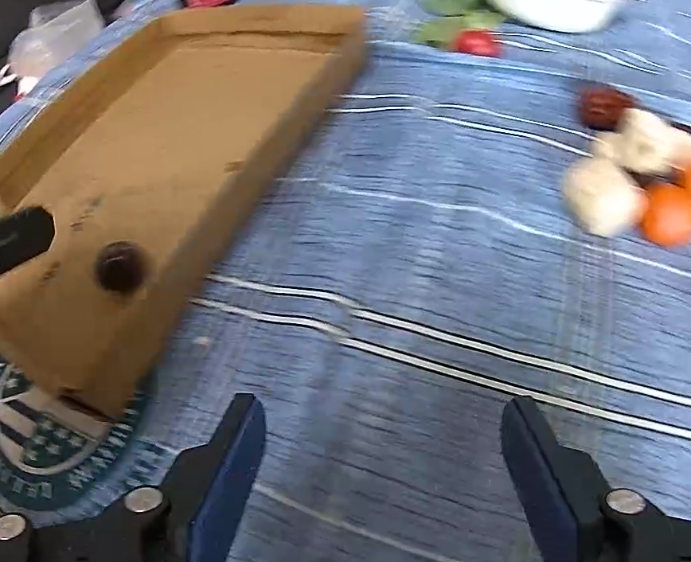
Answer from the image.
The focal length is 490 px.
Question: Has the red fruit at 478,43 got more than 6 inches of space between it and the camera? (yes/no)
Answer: Yes

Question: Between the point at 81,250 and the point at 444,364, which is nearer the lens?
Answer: The point at 444,364

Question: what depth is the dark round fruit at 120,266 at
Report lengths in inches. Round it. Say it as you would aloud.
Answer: Nine inches

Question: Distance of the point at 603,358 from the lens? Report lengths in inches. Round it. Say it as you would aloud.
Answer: Seven inches

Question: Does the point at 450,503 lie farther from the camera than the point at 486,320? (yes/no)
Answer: No

